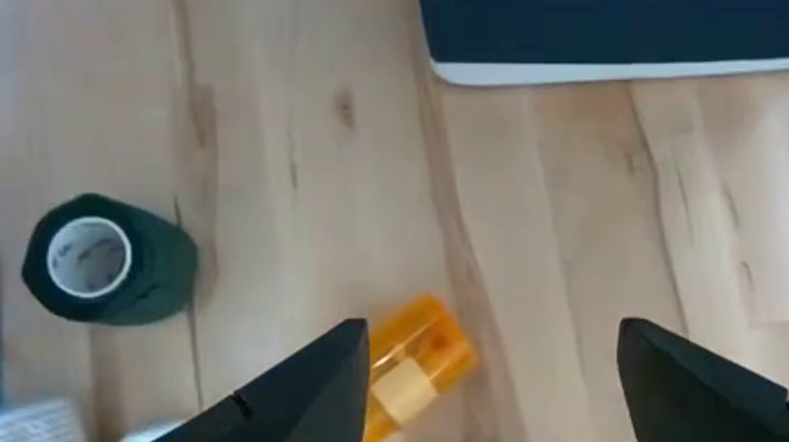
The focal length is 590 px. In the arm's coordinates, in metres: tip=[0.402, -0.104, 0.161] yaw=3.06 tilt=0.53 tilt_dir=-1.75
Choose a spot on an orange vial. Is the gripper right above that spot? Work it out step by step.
Orange vial: pixel (405, 365)
Spot straight below the gripper: (460, 353)
Gap right in the picture ≈ -0.023 m
Gap up in the picture ≈ -0.005 m
Picture right, in the arm's axes = (cos(yaw), sin(yaw)) = (cos(3.06), sin(3.06)) = (-0.997, 0.082)
Picture up, in the arm's axes = (-sin(yaw), cos(yaw)) = (-0.082, -0.997)
Move = gap right · picture right + gap up · picture up = -0.023 · (-0.997, 0.082) + (-0.005) · (-0.082, -0.997) = (0.023, 0.003) m
Goal = tip + move = (0.402, -0.104) + (0.023, 0.003) = (0.425, -0.101) m
Distance to move = √(0.023² + 0.003²) = 0.023 m
Lined up (within 0.02 m)? 0.023 ≥ 0.02, so no
